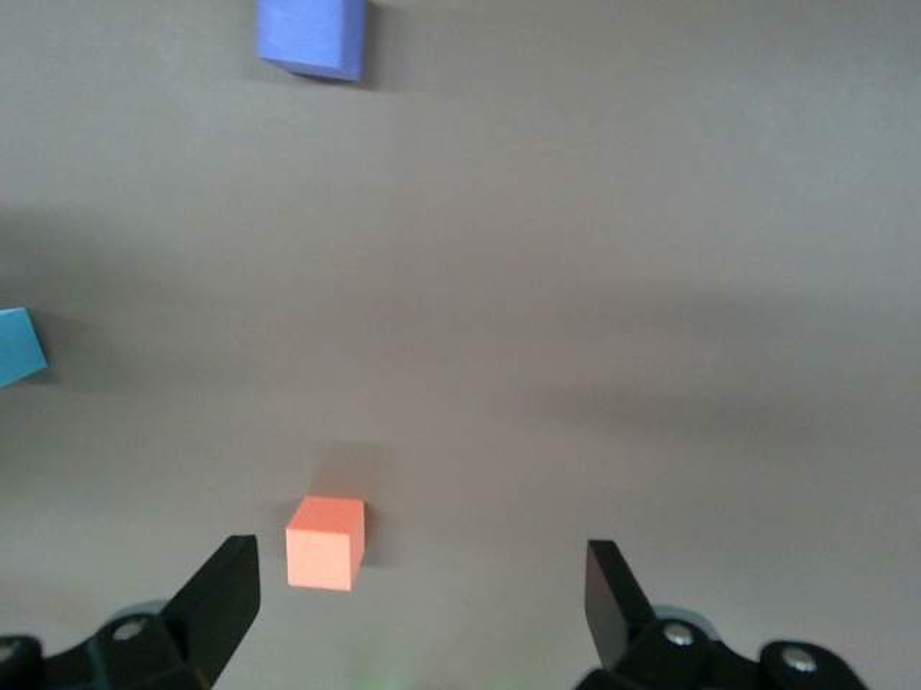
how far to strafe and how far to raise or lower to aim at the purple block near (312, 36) That's 9.2 centimeters left and 24.9 centimeters up.
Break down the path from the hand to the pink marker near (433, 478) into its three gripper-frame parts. I can't see the pink marker here.
